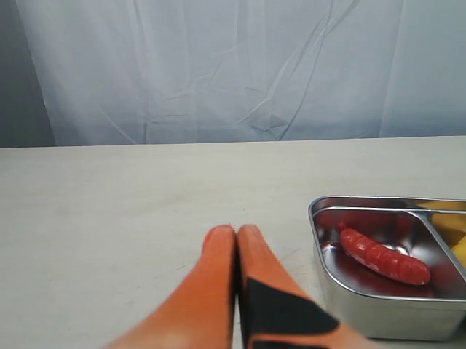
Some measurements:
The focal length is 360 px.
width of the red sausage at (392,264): 2.8 cm
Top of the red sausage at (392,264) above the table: 2.9 cm
